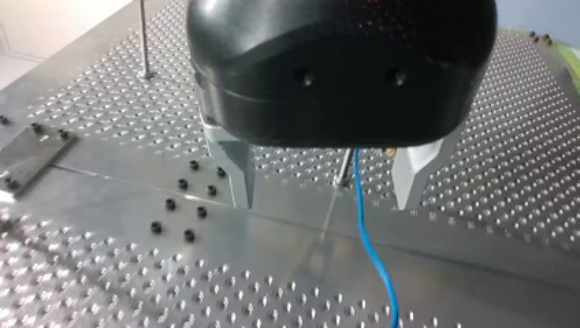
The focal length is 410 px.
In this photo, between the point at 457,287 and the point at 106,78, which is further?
the point at 106,78

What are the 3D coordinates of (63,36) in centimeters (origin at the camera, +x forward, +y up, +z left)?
(171.3, 56.2, 94.3)

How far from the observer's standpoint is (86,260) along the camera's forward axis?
0.339 m

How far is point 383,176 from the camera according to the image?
476mm

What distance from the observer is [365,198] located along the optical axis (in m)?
0.444

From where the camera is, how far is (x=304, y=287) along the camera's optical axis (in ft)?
1.148

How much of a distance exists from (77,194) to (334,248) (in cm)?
24.5

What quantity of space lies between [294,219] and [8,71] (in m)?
1.825

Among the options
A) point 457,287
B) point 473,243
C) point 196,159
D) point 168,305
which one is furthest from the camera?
point 196,159

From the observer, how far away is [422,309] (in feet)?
1.151

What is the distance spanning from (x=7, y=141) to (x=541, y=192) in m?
0.595

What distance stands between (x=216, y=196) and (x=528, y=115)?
50.2 centimetres

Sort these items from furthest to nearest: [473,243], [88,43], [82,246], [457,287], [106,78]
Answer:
[88,43]
[106,78]
[473,243]
[457,287]
[82,246]

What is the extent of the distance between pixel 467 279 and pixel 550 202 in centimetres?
18.6

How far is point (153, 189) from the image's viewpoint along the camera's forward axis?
1.342 ft

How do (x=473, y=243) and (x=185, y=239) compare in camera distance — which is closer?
(x=185, y=239)

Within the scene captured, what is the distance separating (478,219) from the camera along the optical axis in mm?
445

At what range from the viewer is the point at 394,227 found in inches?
16.45

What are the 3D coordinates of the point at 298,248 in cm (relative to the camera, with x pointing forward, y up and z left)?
(38.1, -6.9, -0.5)

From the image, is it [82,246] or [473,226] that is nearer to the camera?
[82,246]

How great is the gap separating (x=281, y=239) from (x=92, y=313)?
0.532 ft

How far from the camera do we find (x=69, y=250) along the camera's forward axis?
1.125 ft

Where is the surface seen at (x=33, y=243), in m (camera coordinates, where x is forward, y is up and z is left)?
(0.343, -0.058, 0.214)
